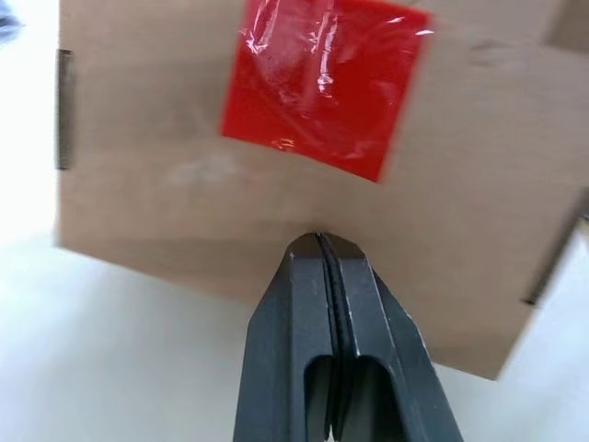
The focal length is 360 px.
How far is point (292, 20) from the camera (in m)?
0.077
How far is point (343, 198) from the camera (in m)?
0.089
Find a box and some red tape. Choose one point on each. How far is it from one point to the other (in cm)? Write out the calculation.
Box: at (166, 166), depth ≈ 9.4 cm
Red tape: at (321, 82), depth ≈ 8.2 cm
Offset across the image ≈ 4.3 cm
Depth offset = 9.4 - 8.2 = 1.2 cm
Total distance = √(offset across the image² + depth offset²) = √(4.3² + 1.2²) = 4.5 cm
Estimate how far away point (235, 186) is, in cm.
9.3
